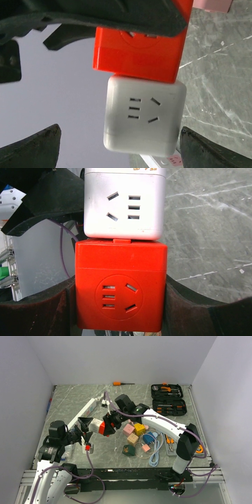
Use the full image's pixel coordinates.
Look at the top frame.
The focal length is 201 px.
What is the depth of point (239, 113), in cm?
32.4
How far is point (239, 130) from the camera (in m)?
0.326
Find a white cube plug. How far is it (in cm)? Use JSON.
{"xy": [143, 114], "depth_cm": 14.2}
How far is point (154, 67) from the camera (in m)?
0.135
